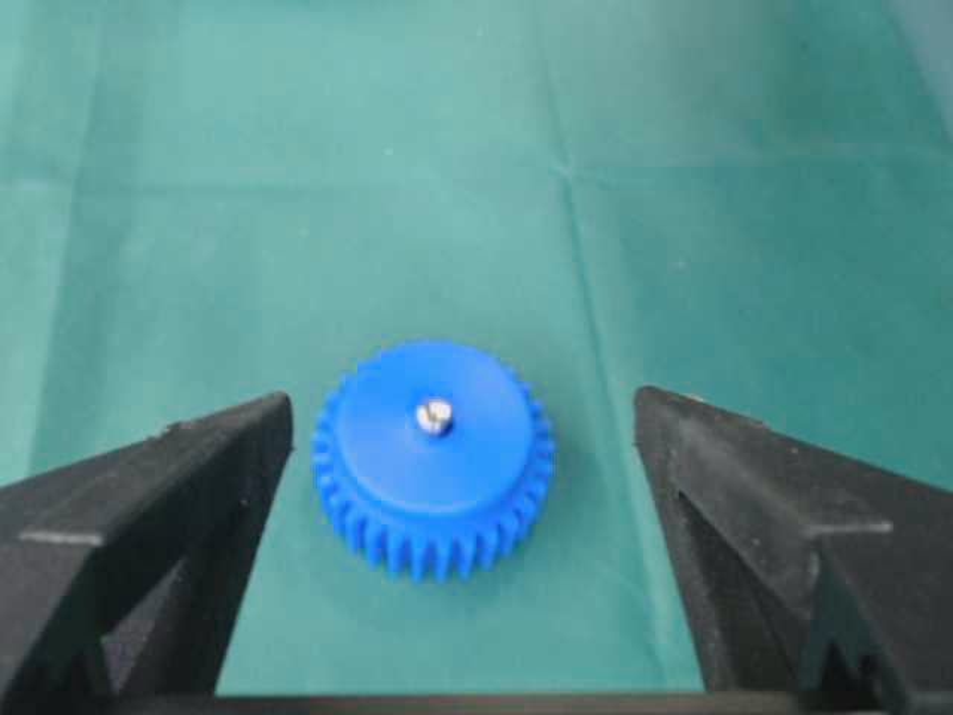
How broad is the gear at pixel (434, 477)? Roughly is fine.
approximately 9 centimetres
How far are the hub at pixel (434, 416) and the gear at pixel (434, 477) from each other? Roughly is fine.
approximately 2 centimetres
